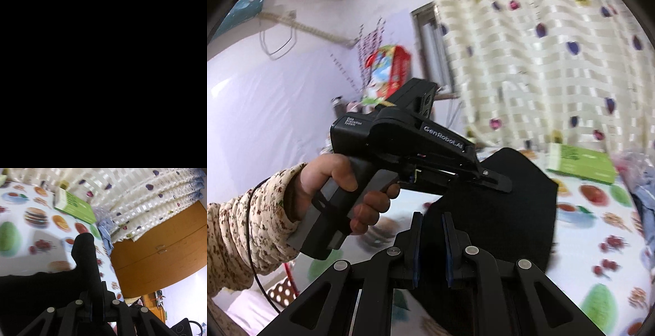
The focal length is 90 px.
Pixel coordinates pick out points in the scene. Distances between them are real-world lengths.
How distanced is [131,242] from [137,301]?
0.84 metres

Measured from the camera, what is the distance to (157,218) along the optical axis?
810mm

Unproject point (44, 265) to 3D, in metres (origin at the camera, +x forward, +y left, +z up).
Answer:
(0.195, 0.146, -0.031)

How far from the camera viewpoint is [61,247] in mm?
265

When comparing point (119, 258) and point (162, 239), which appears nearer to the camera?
point (162, 239)

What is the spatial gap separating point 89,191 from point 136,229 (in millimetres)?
619

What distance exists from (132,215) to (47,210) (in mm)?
713

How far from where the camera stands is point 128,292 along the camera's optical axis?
1.00m

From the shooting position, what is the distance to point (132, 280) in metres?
1.00

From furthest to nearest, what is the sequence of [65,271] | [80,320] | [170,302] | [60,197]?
[170,302]
[60,197]
[65,271]
[80,320]

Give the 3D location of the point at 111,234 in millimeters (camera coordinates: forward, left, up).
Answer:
(1048, -91, 203)

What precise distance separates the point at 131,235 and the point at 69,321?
100.7 centimetres

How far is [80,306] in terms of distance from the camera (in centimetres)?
6.5

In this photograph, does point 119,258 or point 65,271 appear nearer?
point 65,271

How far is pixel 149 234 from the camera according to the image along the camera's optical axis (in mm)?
939

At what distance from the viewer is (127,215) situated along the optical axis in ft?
2.53

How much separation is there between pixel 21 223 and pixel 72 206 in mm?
225

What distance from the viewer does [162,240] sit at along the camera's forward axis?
2.805ft

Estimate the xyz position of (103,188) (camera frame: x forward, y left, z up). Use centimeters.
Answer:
(49.0, -1.0, 40.8)

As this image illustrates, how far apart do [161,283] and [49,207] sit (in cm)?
110.6

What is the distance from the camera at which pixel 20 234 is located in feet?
0.53

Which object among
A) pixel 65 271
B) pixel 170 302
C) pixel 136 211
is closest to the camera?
pixel 65 271

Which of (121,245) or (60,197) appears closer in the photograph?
(60,197)
